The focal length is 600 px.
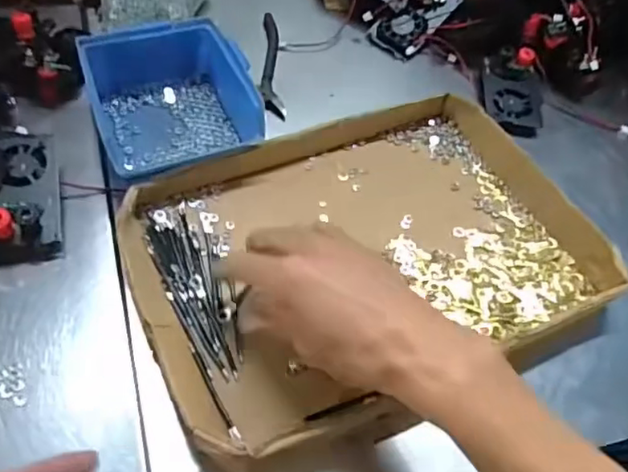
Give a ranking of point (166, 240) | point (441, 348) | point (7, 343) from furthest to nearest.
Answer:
point (166, 240), point (7, 343), point (441, 348)

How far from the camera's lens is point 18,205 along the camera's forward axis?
41.0cm

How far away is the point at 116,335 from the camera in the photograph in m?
0.408

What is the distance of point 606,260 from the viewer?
0.479 metres

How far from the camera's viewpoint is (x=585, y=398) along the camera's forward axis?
439 millimetres

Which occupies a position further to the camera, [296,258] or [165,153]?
[165,153]

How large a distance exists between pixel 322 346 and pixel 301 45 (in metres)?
0.380

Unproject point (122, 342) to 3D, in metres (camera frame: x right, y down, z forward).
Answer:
(-0.131, 0.072, 0.407)

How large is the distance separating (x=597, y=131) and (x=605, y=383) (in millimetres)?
269

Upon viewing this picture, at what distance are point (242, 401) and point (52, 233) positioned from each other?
0.594ft

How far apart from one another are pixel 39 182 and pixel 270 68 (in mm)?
248

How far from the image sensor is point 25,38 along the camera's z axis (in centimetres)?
50.2

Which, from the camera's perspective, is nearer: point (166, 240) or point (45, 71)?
point (166, 240)

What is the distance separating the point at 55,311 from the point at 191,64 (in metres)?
0.263

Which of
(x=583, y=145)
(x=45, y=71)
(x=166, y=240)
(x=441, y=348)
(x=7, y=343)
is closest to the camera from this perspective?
(x=441, y=348)

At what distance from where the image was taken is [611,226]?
0.519 m

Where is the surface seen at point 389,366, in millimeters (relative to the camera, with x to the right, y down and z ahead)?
(39, 67, 319)

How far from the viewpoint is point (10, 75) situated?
1.673 ft

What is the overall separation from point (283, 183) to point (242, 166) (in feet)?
0.124

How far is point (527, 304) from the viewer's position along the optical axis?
1.514 feet

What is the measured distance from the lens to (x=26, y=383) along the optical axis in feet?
1.240

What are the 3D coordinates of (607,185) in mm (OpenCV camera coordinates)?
(261, -46, 554)
